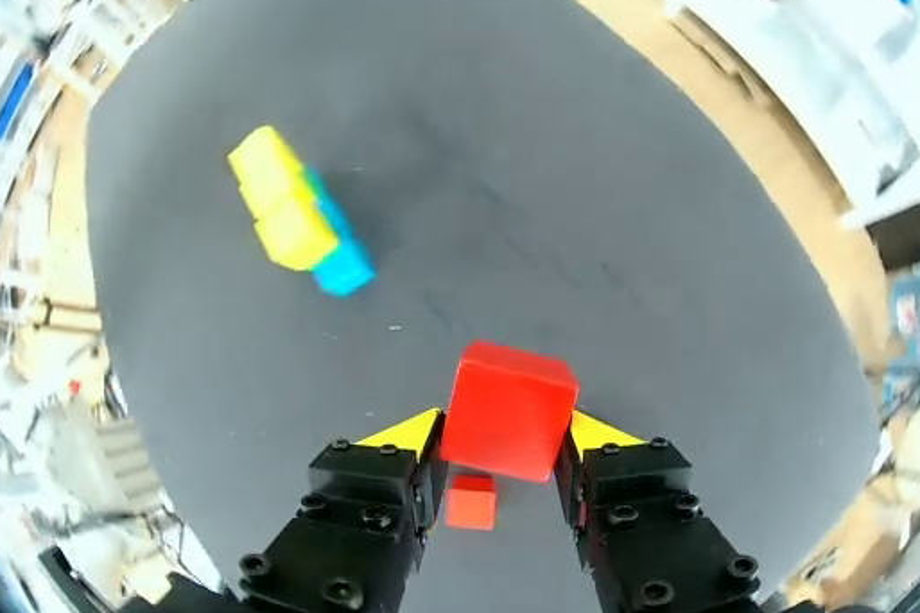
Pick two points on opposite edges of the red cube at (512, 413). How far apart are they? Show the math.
Physical span ≈ 3.1 cm
Endpoints: (451, 398), (568, 427)
Span in the image = √((568 − 451)² + (427 − 398)²) = 121 px
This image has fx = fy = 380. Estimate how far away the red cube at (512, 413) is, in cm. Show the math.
Distance = focal length × physical span ÷ span in the image = 380 × 3.1 ÷ 121 = 9.7 cm
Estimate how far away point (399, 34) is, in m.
0.313
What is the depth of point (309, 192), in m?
0.218
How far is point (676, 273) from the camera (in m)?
0.278
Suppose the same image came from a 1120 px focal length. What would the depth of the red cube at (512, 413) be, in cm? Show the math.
Distance = focal length × physical span ÷ span in the image = 1120 × 3.1 ÷ 121 = 28.7 cm
